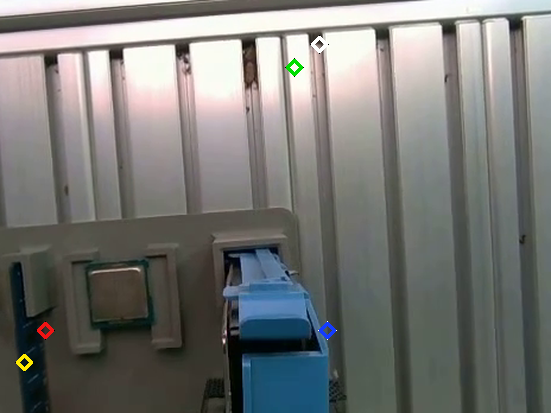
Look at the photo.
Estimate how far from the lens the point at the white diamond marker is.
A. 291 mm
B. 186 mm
A
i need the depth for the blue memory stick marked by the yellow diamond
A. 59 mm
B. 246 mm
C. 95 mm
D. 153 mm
B
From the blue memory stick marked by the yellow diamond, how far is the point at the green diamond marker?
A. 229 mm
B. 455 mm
A
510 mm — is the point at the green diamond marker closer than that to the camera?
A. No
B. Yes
B
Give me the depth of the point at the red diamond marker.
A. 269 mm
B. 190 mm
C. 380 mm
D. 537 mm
A
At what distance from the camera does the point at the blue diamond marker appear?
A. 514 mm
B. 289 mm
B
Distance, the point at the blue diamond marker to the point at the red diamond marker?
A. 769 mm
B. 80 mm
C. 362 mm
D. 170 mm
D
